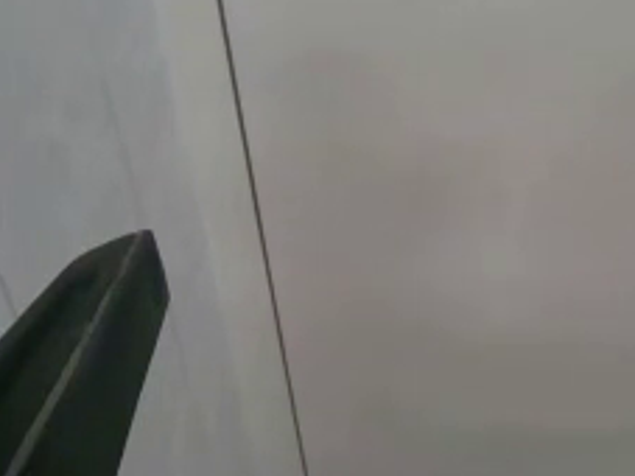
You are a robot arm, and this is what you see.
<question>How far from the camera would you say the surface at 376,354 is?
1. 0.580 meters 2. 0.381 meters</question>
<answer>1.</answer>
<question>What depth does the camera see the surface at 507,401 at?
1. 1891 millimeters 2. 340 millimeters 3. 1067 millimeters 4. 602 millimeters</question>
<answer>4.</answer>
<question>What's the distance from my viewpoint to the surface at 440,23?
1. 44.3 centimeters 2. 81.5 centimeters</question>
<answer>1.</answer>
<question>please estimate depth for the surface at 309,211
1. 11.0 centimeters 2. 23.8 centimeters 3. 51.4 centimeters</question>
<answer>3.</answer>
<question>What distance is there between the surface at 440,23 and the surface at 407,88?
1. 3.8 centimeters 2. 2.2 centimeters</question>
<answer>1.</answer>
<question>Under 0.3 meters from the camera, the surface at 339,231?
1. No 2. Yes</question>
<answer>1.</answer>
